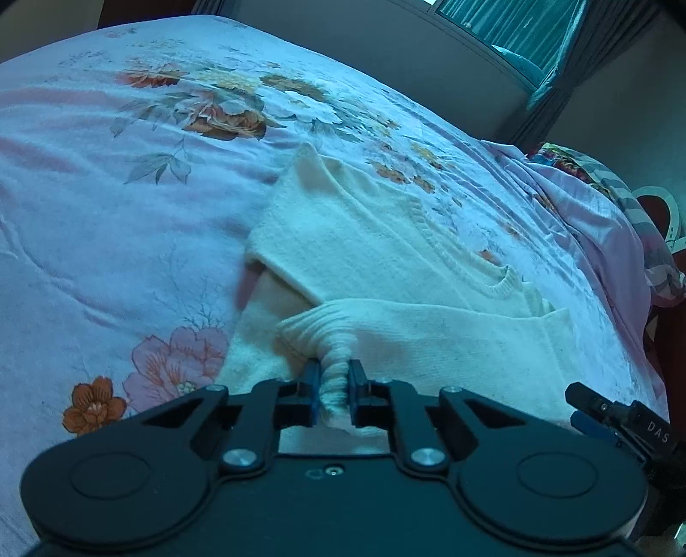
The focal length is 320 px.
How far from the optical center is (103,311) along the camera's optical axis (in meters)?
0.133

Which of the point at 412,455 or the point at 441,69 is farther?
the point at 441,69

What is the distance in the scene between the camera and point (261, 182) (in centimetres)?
25.5

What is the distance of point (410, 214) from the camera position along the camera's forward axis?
31.8cm

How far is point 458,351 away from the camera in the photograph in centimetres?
21.1

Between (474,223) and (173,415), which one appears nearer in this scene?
(173,415)

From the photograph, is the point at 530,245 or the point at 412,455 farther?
the point at 530,245

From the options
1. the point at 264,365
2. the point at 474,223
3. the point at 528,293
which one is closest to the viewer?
the point at 264,365

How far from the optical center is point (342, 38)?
1.301 metres

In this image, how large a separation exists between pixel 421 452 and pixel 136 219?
0.676ft

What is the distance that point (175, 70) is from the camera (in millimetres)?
342

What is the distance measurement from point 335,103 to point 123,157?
1.311ft

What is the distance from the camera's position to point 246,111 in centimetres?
32.7

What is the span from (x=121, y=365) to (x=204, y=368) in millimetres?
42

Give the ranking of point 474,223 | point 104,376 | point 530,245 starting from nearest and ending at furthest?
point 104,376, point 474,223, point 530,245

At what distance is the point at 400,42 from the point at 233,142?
5.294 feet

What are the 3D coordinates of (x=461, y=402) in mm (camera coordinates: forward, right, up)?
(85, 37, -33)

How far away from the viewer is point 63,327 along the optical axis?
4.57 inches

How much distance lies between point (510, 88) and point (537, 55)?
0.712 metres

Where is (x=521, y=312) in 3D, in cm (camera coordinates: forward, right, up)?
(33.0, 21.9, -2.7)

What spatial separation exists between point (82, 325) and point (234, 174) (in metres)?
0.175

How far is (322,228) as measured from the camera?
23.5 cm

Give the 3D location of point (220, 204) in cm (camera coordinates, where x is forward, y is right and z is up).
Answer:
(21.9, -8.5, 6.3)
